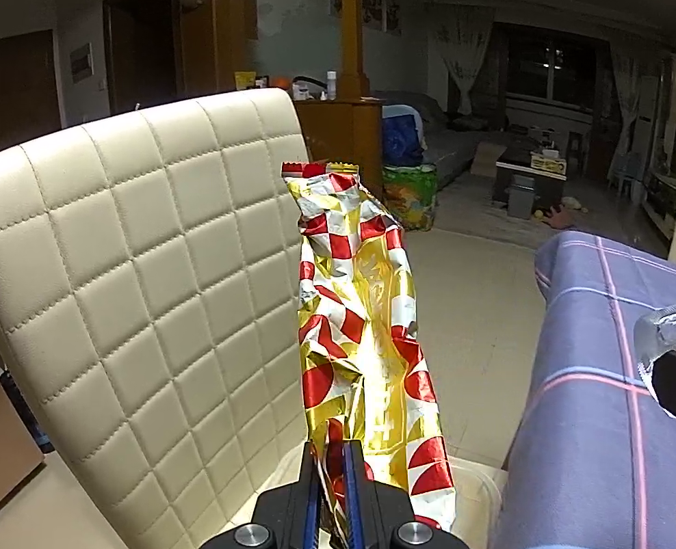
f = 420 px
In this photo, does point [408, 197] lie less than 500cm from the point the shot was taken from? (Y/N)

Y.

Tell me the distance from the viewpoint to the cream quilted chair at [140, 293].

33.7cm.

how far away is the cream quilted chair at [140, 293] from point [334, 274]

22.2cm.

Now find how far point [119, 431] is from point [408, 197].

252.6cm.

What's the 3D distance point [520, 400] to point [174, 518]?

126.7cm.

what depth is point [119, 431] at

31.1cm.

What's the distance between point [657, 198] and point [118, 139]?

453.5cm.

